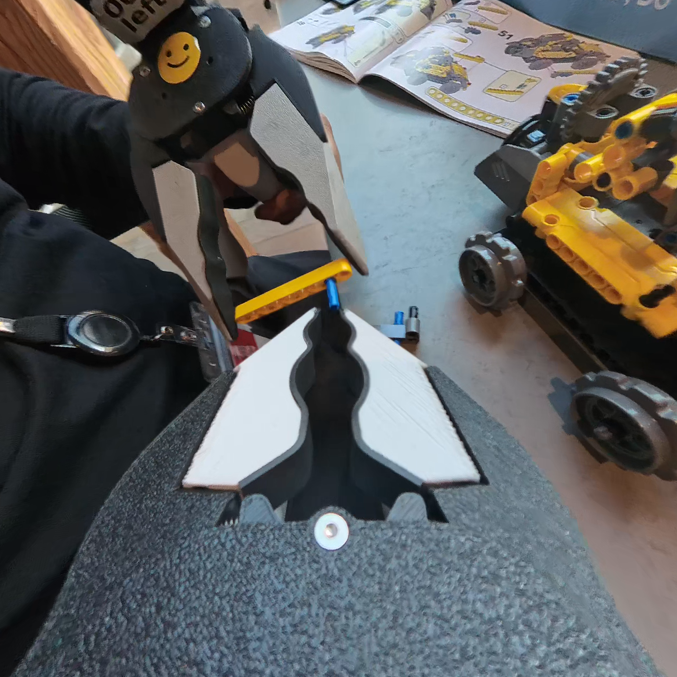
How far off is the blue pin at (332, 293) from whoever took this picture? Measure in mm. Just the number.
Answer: 137
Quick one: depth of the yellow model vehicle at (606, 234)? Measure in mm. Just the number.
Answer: 122
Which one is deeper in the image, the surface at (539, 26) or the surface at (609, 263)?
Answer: surface at (539, 26)
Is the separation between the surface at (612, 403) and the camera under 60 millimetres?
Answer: No.
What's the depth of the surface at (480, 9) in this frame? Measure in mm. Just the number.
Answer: 275
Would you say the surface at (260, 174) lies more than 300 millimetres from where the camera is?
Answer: No.
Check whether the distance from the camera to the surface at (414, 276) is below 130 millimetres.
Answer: No.
